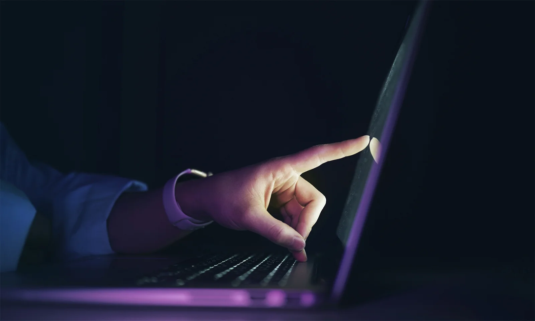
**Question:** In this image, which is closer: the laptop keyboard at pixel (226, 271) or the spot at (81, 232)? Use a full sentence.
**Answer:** Of the laptop keyboard at pixel (226, 271) and the spot at (81, 232), nearest the camera position is the laptop keyboard at pixel (226, 271).

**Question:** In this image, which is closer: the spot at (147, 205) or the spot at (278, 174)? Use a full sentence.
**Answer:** Of the spot at (147, 205) and the spot at (278, 174), nearest the camera position is the spot at (278, 174).

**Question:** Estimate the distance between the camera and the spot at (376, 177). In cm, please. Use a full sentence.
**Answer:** From the viewpoint of this photo, the spot at (376, 177) is 28.4 centimetres away.

